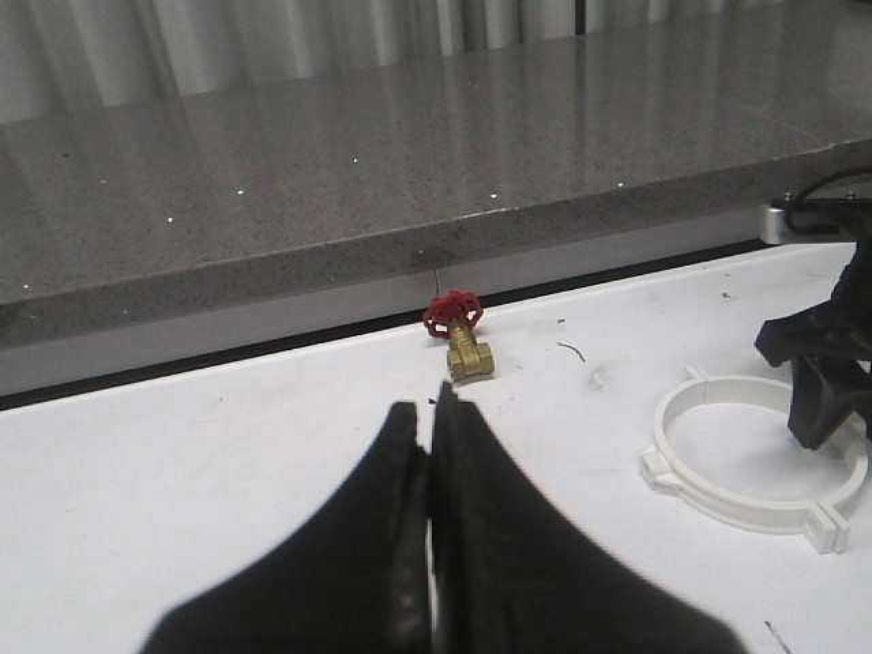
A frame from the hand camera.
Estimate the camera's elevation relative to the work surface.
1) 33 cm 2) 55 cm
1) 33 cm
